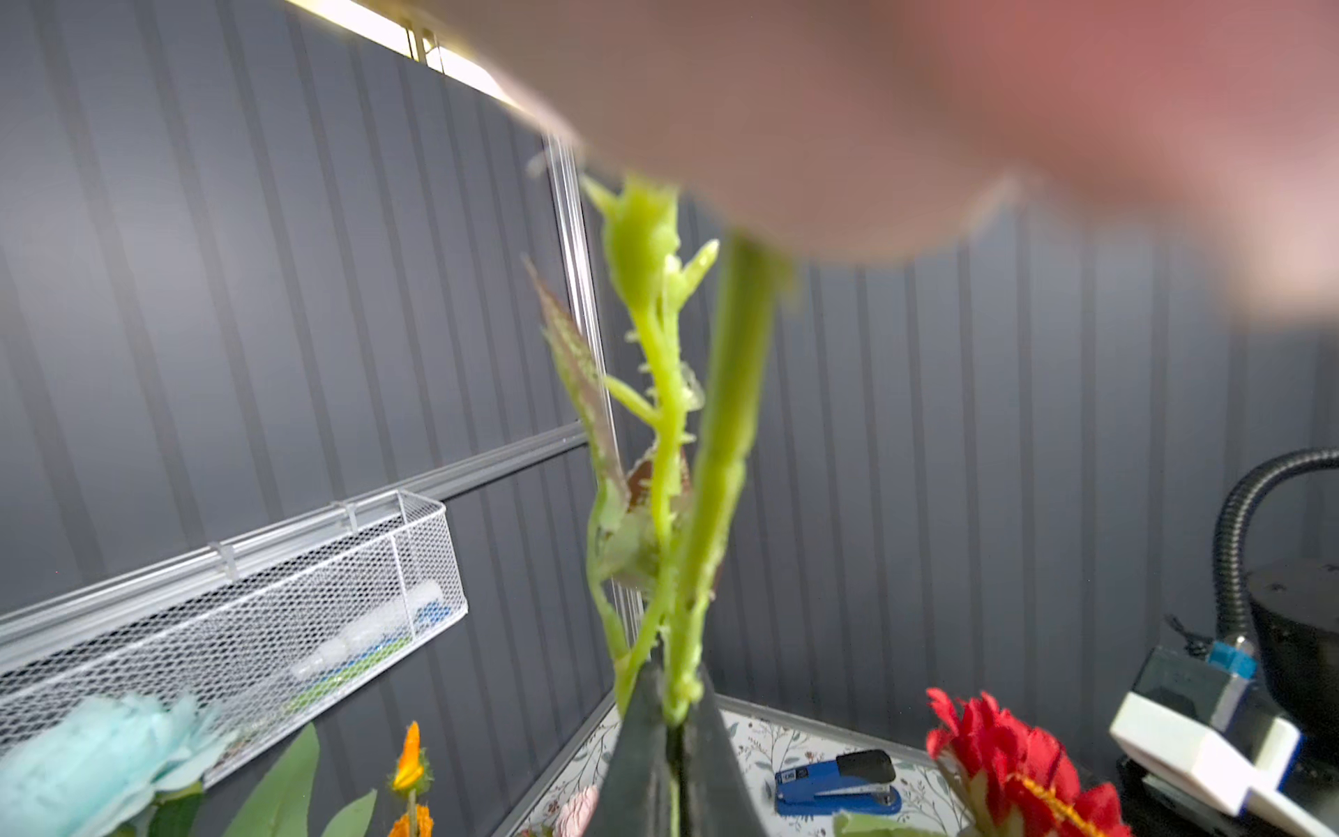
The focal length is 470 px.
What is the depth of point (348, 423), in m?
0.493
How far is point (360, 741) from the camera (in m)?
0.504
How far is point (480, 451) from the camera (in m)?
0.636
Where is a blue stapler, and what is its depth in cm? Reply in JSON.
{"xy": [848, 782], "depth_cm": 57.9}
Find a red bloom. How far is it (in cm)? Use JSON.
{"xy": [992, 745], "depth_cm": 17.8}
